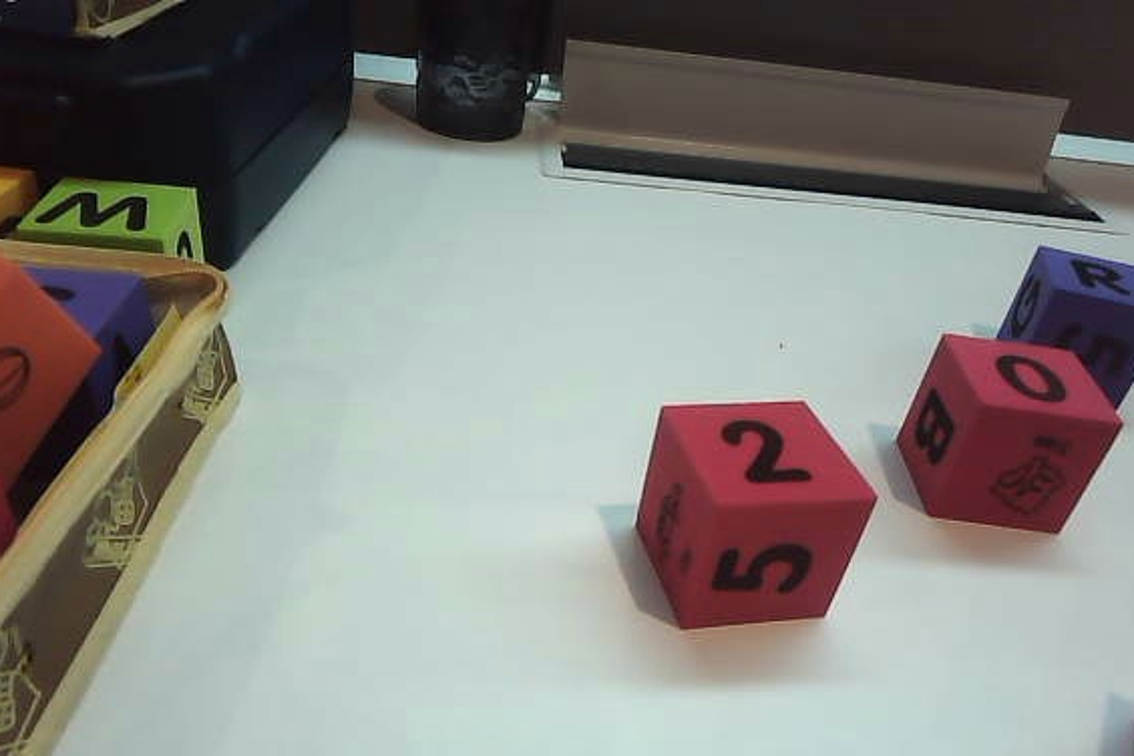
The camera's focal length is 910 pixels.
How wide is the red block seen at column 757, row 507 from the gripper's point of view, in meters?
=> From the image, the width of the red block seen at column 757, row 507 is estimated at 0.075 meters.
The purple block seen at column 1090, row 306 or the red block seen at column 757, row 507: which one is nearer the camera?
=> From the camera's viewpoint, the closer of the purple block seen at column 1090, row 306 and the red block seen at column 757, row 507 is the red block.
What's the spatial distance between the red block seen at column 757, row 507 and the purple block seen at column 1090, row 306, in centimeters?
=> The distance separating the red block seen at column 757, row 507 and the purple block seen at column 1090, row 306 is roughly 24.4 centimeters.
